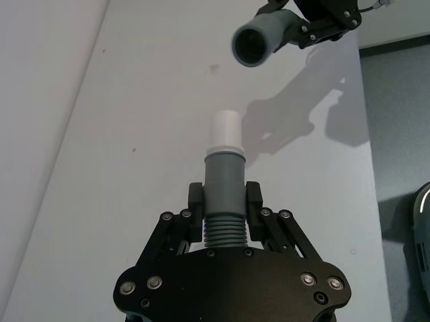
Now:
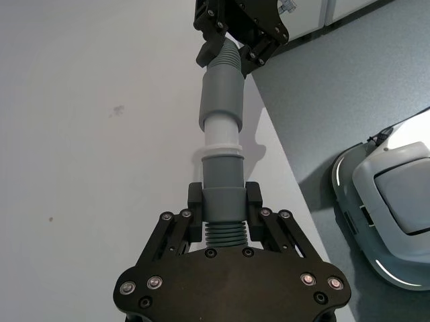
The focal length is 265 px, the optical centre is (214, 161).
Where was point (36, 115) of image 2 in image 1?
[144, 59]
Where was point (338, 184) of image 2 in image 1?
[421, 211]
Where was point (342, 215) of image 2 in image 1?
[413, 246]
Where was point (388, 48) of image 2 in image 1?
out of view
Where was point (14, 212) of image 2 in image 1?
[108, 136]
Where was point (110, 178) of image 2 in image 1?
[190, 129]
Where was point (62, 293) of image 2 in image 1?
[128, 212]
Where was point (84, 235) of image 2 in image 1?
[157, 172]
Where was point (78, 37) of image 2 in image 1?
out of view
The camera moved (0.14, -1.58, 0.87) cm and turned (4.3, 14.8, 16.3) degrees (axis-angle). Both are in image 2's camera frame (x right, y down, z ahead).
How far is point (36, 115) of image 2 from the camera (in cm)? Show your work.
Match in image 1: (144, 59)
Lens distortion: small
With the camera's turn undone = (144, 59) rotated by (-4.3, -14.8, -16.3) degrees = (40, 106)
Shift in y = 106 - 115 = -9 px, too small to triangulate
Depth by eye ~ 39.2 cm
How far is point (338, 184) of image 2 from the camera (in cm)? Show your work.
Match in image 1: (421, 211)
Lens distortion: small
With the camera's turn undone = (421, 211) rotated by (-4.3, -14.8, -16.3) degrees = (336, 179)
Shift in y = 179 - 184 = -5 px, too small to triangulate
Depth by eye ~ 94.1 cm
